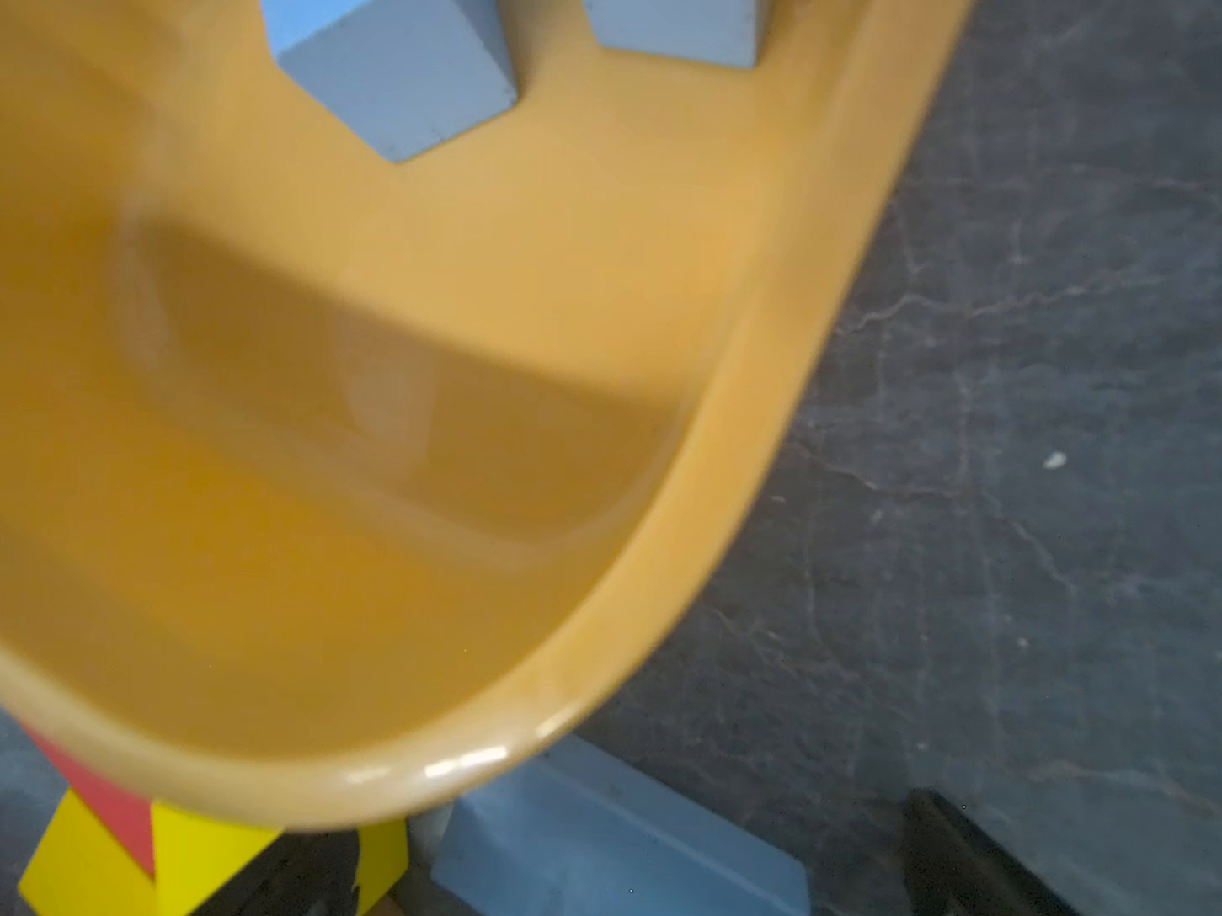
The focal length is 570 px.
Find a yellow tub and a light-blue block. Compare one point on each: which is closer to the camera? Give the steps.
Yellow tub: at (306, 437), depth ~ 12.0 cm
Light-blue block: at (402, 62), depth ~ 9.6 cm
Depths: 9.6 < 12.0
Answer: light-blue block
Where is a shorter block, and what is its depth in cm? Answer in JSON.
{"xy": [710, 30], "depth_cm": 9.3}
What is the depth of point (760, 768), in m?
0.10
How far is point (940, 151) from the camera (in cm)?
9.6
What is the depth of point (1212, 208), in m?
0.09
